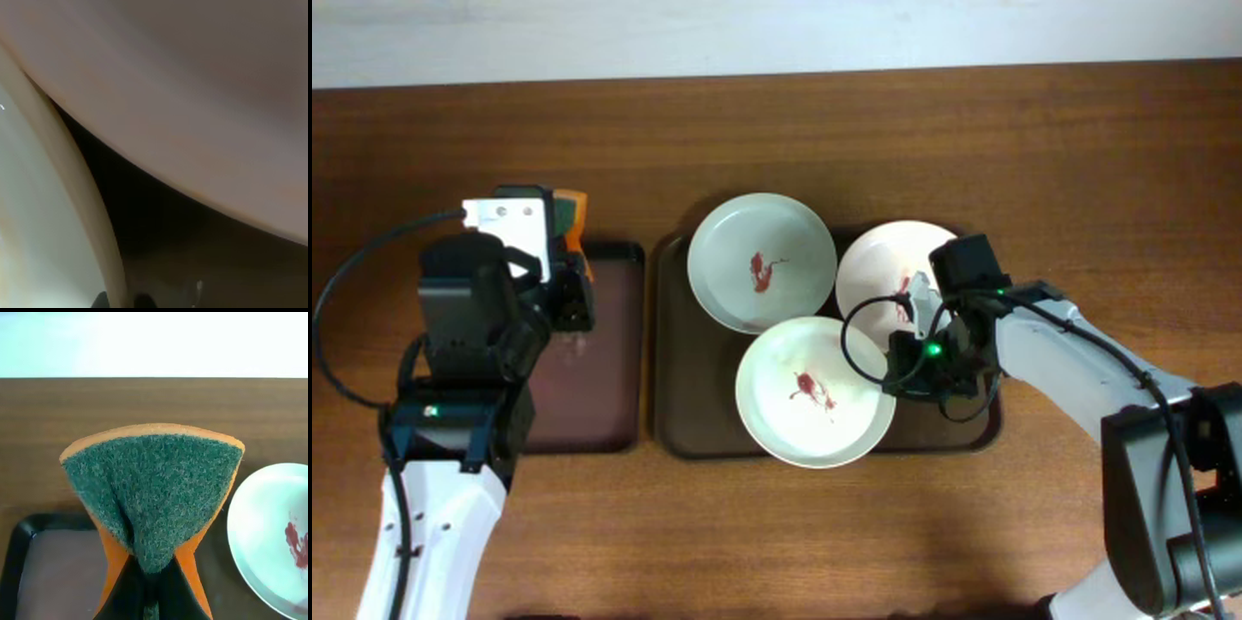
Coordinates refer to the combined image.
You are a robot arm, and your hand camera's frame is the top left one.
From where this photo was taken, how far away is the surface at column 241, row 286? No need to be exact.
10 cm
Is the distance from the camera to the surface at column 288, row 165 smaller than the distance from the camera to the surface at column 14, row 288?
yes
Does the surface at column 245, row 178 lie beyond 10 cm of the camera?
no
